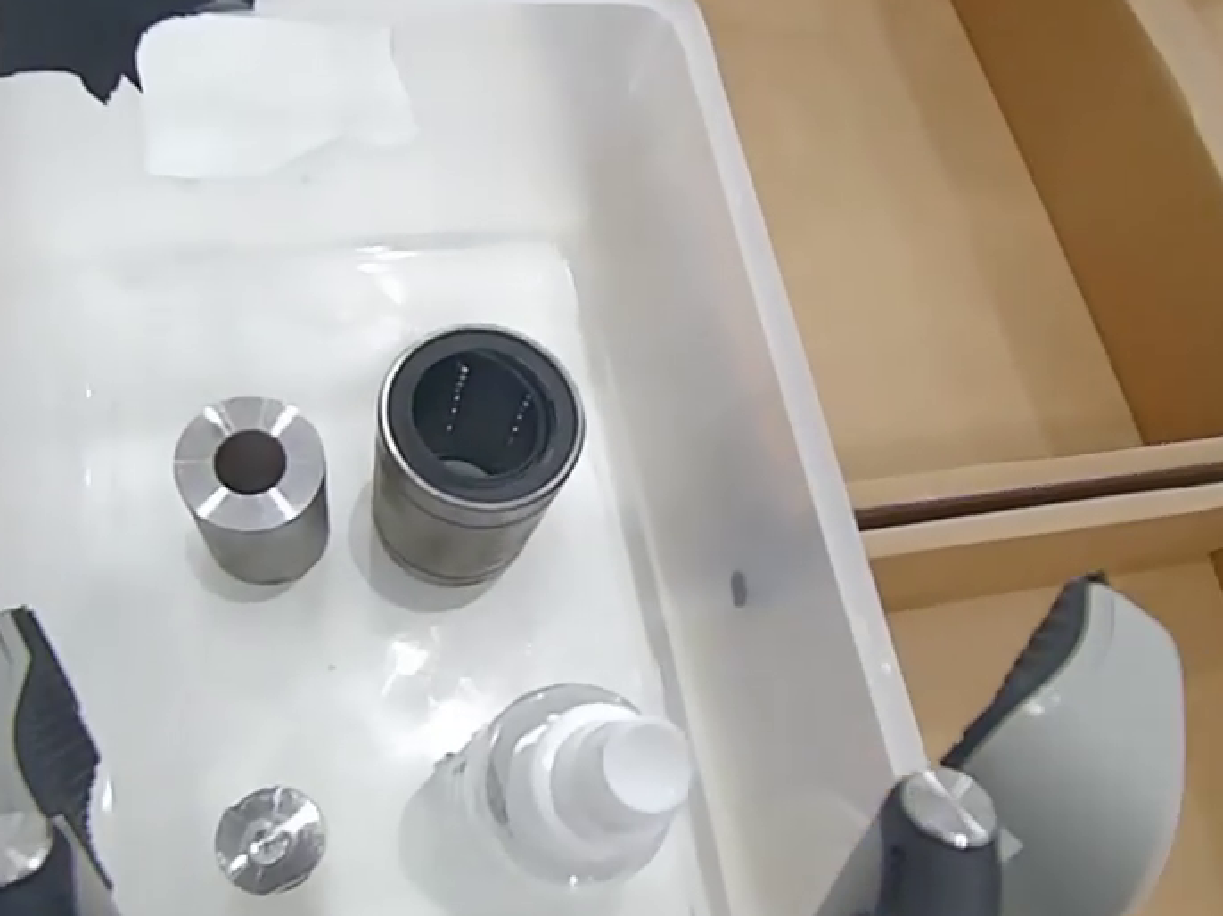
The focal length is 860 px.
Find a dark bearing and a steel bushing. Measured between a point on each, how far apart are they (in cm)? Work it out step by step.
Dark bearing: at (475, 430), depth ~ 24.4 cm
Steel bushing: at (252, 490), depth ~ 23.0 cm
Offset in the image plane ~ 6.2 cm
Depth offset = 24.4 - 23.0 = 1.4 cm
Distance = sqrt(offset in the image plane**2 + depth offset**2) = sqrt(6.2**2 + 1.4**2) = 6.4 cm
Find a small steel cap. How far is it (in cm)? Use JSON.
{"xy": [268, 838], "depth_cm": 20.1}
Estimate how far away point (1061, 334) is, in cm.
33.5
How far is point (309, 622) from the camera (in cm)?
26.1
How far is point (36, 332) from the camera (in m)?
0.27
